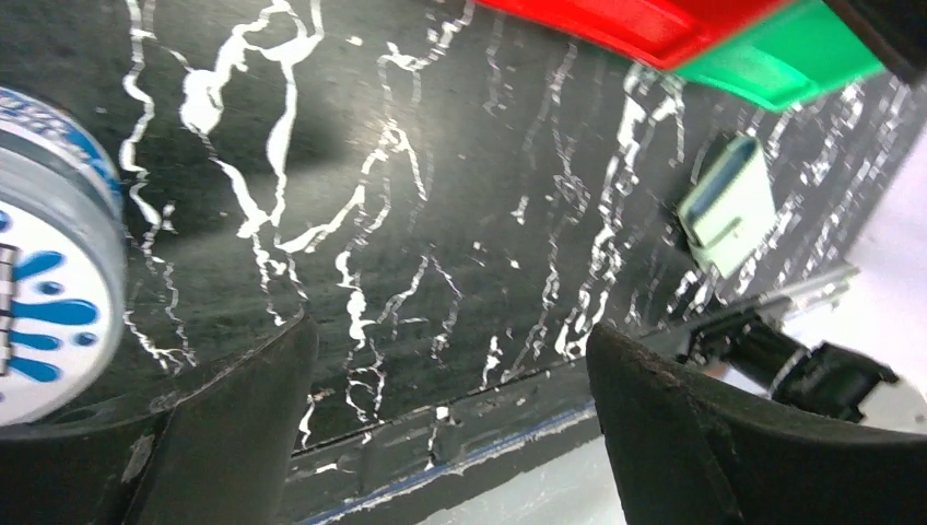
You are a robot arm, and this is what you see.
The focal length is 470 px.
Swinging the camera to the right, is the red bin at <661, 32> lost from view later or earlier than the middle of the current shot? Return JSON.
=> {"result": "later"}
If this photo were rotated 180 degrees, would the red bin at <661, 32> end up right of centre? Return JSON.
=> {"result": "no"}
